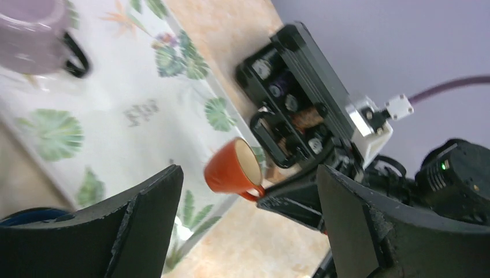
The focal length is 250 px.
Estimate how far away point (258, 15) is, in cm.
66.7
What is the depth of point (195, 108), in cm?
45.6
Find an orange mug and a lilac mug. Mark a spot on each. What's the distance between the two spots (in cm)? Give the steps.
Orange mug: pixel (231, 170), depth ≈ 28.1 cm
Lilac mug: pixel (38, 46), depth ≈ 27.9 cm
Difference in the image plane ≈ 26.0 cm
Depth difference = 28.1 − 27.9 = 0.2 cm
Straight-line distance = √(difference in the image plane² + depth difference²) = √(26.0² + 0.2²) = 26.0 cm
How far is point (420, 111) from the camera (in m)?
0.66
